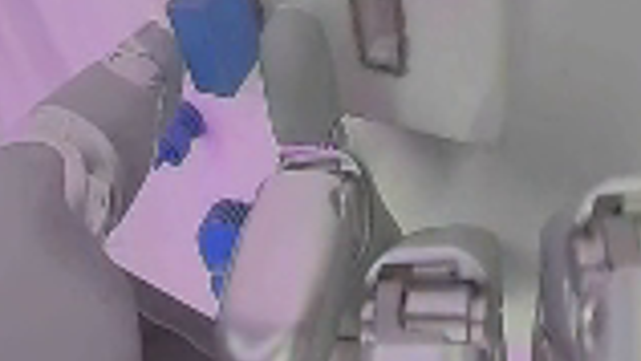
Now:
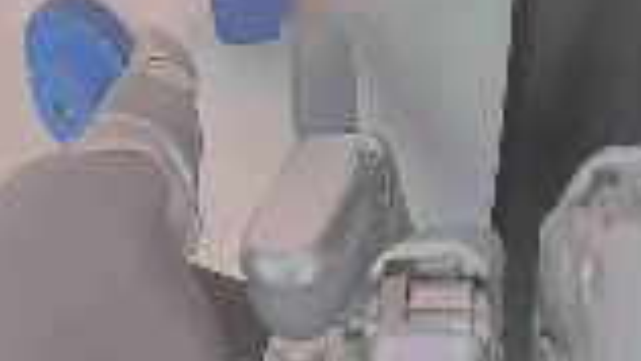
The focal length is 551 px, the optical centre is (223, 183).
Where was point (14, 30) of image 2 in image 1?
[180, 196]
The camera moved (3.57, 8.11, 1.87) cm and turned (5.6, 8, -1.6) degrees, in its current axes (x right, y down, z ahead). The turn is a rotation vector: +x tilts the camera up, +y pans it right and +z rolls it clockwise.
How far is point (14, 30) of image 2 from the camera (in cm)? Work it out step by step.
Match in image 1: (180, 196)
Lens distortion: too large to triangulate
Depth ≈ 22.6 cm
